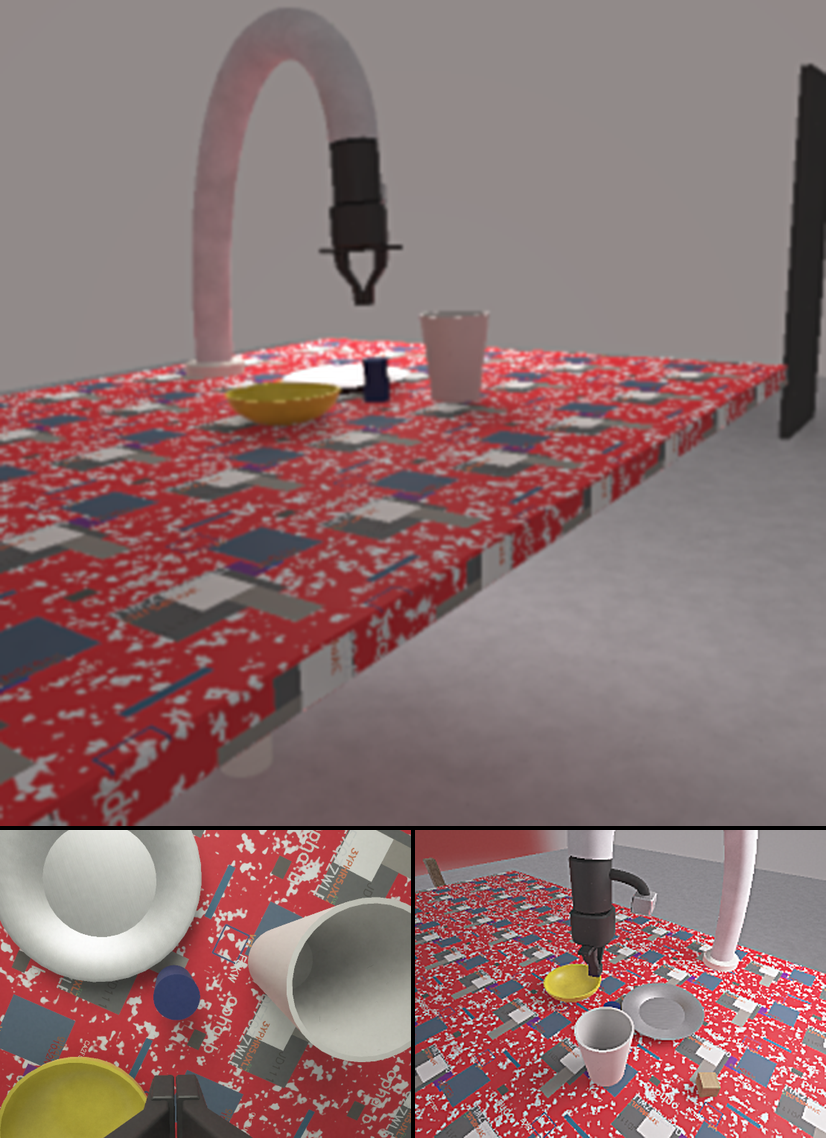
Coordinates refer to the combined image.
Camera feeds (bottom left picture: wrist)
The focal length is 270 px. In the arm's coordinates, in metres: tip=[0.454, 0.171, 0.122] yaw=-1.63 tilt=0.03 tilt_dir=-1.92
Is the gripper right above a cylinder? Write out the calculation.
Cylinder: pixel (175, 993)
Where the gripper would land: (170, 1014)
Gap right in the picture ~ 0.003 m
Gap up in the picture ~ 0.031 m
Picture right, in the arm's axes = (cos(yaw), sin(yaw)) = (cos(-1.63), sin(-1.63)) = (-0.059, -0.998)
Picture up, in the arm's axes = (-sin(yaw), cos(yaw)) = (0.998, -0.059)
Move = gap right * picture right + gap up * picture up = 0.003 * (-0.059, -0.998) + 0.031 * (0.998, -0.059) = (0.031, -0.005) m
Target = tip + move = (0.454, 0.171) + (0.031, -0.005) = (0.485, 0.166) m
Distance to move = sqrt(0.031**2 + (-0.005)**2) = 0.031 m
Lined up (within 0.02 m)? 0.031 >= 0.02, so no
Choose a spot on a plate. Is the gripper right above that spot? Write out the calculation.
Plate: pixel (95, 876)
Where the gripper would land: (170, 1014)
Gap right in the picture ~ -0.061 m
Gap up in the picture ~ 0.123 m
Picture right, in the arm's axes = (cos(yaw), sin(yaw)) = (cos(-1.63), sin(-1.63)) = (-0.059, -0.998)
Picture up, in the arm's axes = (-sin(yaw), cos(yaw)) = (0.998, -0.059)
Move = gap right * picture right + gap up * picture up = -0.061 * (-0.059, -0.998) + 0.123 * (0.998, -0.059) = (0.126, 0.054) m
Target = tip + move = (0.454, 0.171) + (0.126, 0.054) = (0.580, 0.225) m
Distance to move = sqrt(0.126**2 + 0.054**2) = 0.137 m
Lined up (within 0.02 m)? 0.137 >= 0.02, so no
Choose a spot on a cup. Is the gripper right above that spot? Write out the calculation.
Cup: pixel (343, 977)
Where the gripper would land: (170, 1014)
Gap right in the picture ~ 0.131 m
Gap up in the picture ~ 0.038 m
Picture right, in the arm's axes = (cos(yaw), sin(yaw)) = (cos(-1.63), sin(-1.63)) = (-0.059, -0.998)
Picture up, in the arm's axes = (-sin(yaw), cos(yaw)) = (0.998, -0.059)
Move = gap right * picture right + gap up * picture up = 0.131 * (-0.059, -0.998) + 0.038 * (0.998, -0.059) = (0.030, -0.133) m
Target = tip + move = (0.454, 0.171) + (0.030, -0.133) = (0.484, 0.038) m
Distance to move = sqrt(0.030**2 + (-0.133)**2) = 0.136 m
Lined up (within 0.02 m)? 0.136 >= 0.02, so no
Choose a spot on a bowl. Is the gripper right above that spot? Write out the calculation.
Bowl: pixel (70, 1101)
Where the gripper would land: (170, 1014)
Gap right in the picture ~ -0.093 m
Gap up in the picture ~ -0.078 m
Picture right, in the arm's axes = (cos(yaw), sin(yaw)) = (cos(-1.63), sin(-1.63)) = (-0.059, -0.998)
Picture up, in the arm's axes = (-sin(yaw), cos(yaw)) = (0.998, -0.059)
Move = gap right * picture right + gap up * picture up = -0.093 * (-0.059, -0.998) + (-0.078) * (0.998, -0.059) = (-0.072, 0.097) m
Target = tip + move = (0.454, 0.171) + (-0.072, 0.097) = (0.382, 0.268) m
Distance to move = sqrt((-0.072)**2 + 0.097**2) = 0.121 m
Lined up (within 0.02 m)? 0.121 >= 0.02, so no
